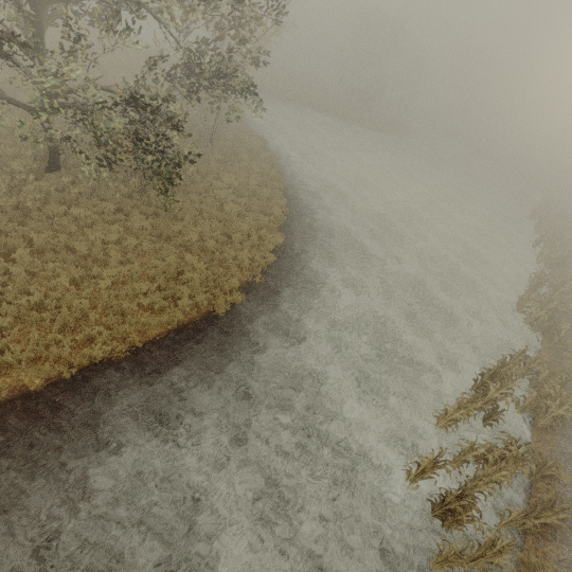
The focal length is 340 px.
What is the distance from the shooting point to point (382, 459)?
10.2m

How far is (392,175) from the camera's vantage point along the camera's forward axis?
107 ft

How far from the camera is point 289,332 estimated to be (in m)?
12.4

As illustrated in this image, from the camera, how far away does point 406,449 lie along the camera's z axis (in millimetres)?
10681

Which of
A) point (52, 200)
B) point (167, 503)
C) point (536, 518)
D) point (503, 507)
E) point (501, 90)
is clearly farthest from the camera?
point (501, 90)

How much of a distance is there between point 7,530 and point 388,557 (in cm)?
794

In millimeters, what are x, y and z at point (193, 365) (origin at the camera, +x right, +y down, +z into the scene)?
(-2712, 2301, 10034)

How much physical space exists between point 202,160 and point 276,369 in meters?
13.7

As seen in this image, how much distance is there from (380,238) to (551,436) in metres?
12.4

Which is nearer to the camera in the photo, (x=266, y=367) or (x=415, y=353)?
(x=266, y=367)

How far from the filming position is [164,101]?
10295 mm

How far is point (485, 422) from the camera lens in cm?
1227

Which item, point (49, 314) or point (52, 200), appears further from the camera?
point (52, 200)

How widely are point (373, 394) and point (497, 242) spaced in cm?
2352

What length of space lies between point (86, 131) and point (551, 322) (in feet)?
75.2

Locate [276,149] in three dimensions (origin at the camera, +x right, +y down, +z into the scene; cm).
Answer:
(-72, -1079, 2611)

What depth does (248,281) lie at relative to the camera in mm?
13508

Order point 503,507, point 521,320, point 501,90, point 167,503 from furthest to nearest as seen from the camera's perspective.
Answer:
point 501,90 → point 521,320 → point 503,507 → point 167,503

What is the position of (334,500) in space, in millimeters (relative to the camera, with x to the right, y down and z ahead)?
(1205, 5352, 8857)

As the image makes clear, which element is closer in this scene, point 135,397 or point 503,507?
point 135,397
